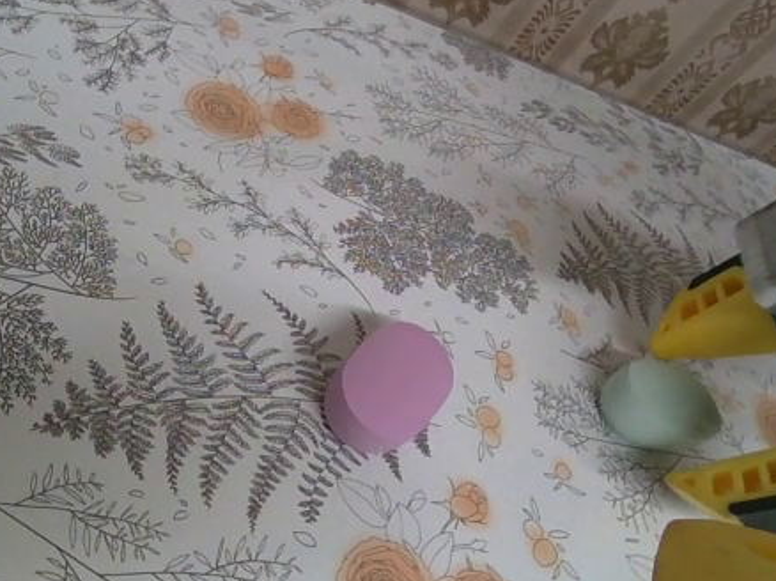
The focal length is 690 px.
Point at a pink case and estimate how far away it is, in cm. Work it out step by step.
Position in the image: (390, 387)
Endpoints: (353, 353), (425, 426)
Size in the image = √((425 - 353)² + (426 - 353)²) = 103 px
Physical size ≈ 4.0 cm
Distance from the camera = focal length × physical size / size in the image = 690 × 4.0 / 103 = 26.8 cm
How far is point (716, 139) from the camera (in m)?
0.617
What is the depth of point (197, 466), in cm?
24.9
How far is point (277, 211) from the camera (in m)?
0.330
